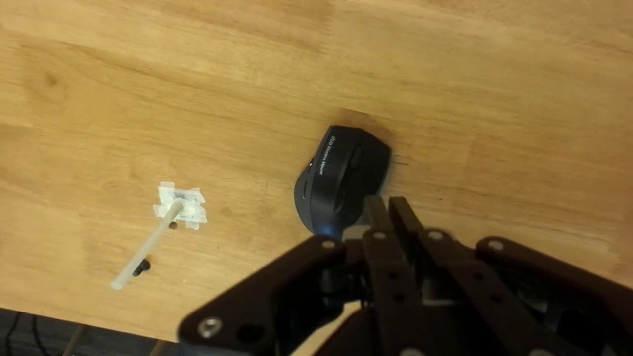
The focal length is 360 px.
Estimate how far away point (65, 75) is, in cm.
28.5
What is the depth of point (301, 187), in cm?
28.9
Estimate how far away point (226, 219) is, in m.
0.33
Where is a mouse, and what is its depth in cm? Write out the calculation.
Location: (343, 178)
Opposite edges: (310, 231), (370, 134)
Apparent span = sqrt((370 - 310)**2 + (231 - 134)**2) = 114 px
Actual span ~ 9.1 cm
Depth = focal length * actual span / apparent span = 360 * 9.1 / 114 = 28.7 cm
